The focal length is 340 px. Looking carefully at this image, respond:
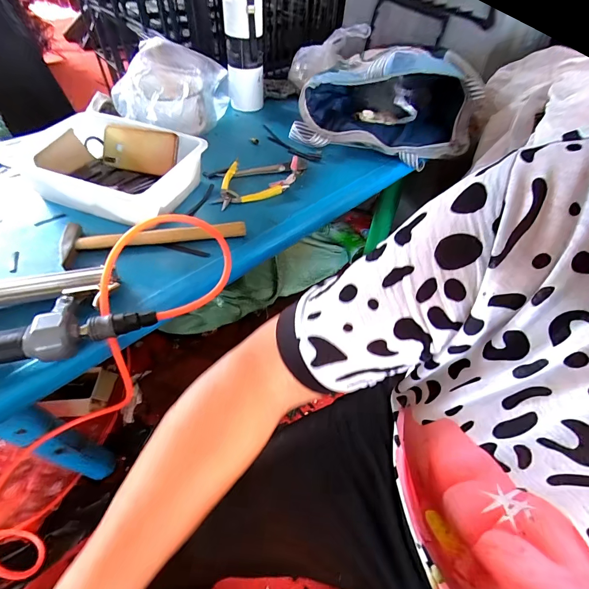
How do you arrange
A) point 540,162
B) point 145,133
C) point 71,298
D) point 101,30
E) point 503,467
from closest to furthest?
point 540,162
point 503,467
point 71,298
point 145,133
point 101,30

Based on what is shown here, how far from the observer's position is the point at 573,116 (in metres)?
0.450

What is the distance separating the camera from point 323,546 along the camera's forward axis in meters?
0.382

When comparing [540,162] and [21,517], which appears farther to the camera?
[21,517]

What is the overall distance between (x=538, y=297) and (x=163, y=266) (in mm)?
469

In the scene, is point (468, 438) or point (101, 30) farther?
point (101, 30)

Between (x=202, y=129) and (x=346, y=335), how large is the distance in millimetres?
740

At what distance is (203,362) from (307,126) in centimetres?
69.1

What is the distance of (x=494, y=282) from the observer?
18.2cm

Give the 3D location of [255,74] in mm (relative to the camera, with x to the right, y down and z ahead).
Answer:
(-100, -562, 864)

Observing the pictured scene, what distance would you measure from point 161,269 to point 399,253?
39.4 centimetres

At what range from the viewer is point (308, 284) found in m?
1.153

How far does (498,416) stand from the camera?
0.703 feet

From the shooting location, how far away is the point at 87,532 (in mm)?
697

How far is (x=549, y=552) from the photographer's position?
7.87 inches

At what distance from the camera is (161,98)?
2.287 feet

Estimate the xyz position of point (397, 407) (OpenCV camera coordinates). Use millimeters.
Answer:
(100, 109, 328)

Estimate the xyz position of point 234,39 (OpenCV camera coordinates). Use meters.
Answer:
(-0.143, -0.612, 0.812)

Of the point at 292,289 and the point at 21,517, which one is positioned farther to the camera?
the point at 292,289

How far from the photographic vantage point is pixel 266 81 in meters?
1.016

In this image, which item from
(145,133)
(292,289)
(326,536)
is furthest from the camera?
(292,289)

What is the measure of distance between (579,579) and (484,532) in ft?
0.171

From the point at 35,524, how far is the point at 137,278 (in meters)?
0.577
